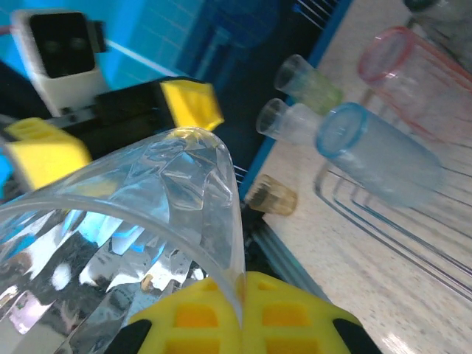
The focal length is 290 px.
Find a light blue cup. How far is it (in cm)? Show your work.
Pixel: (394, 167)
Endpoints: (361, 183), (398, 130)
Size in the image = sqrt((398 - 361)^2 + (183 - 130)^2) = 65 px
Real size: about 7.1 cm
Distance = focal length * real size / size in the image = 290 * 7.1 / 65 = 31.7 cm
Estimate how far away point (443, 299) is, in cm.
31.5
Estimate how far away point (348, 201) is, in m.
0.476
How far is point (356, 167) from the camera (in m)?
0.313
